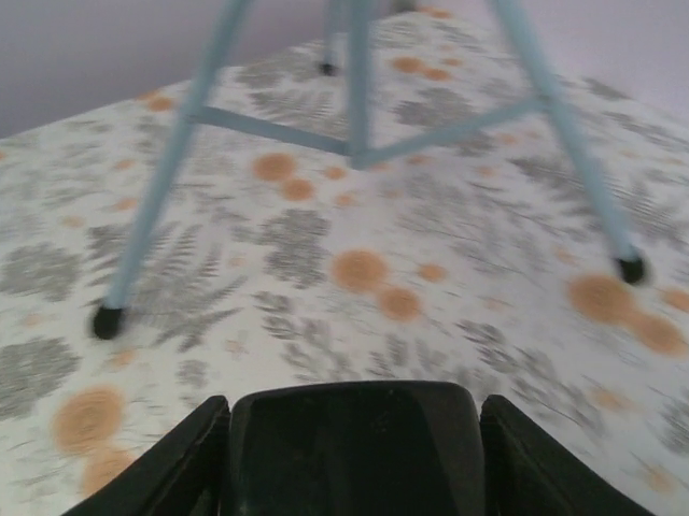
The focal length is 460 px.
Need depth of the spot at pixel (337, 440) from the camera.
~7.4 cm.
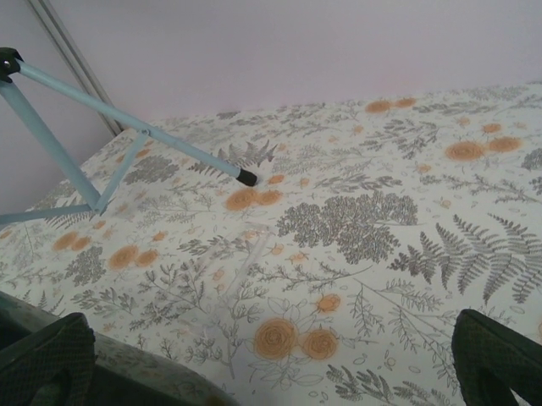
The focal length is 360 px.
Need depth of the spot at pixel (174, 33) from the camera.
~67.5 cm.
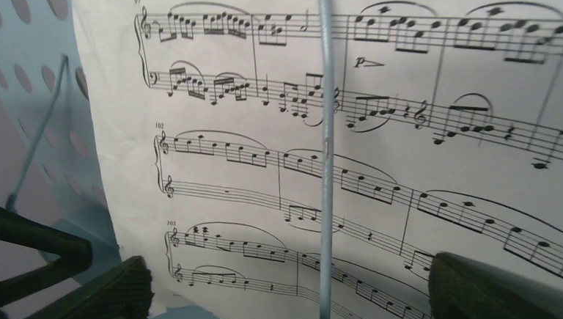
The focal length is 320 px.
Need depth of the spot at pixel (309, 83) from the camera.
~9.2 cm.
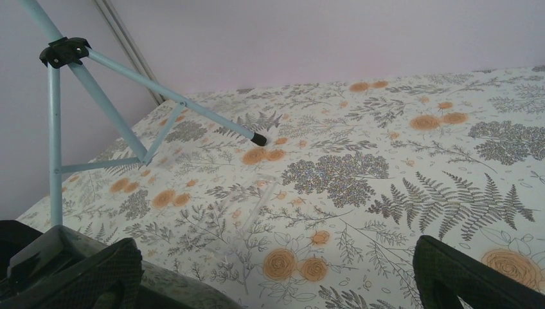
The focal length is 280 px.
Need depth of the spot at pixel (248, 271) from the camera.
~31.6 cm.
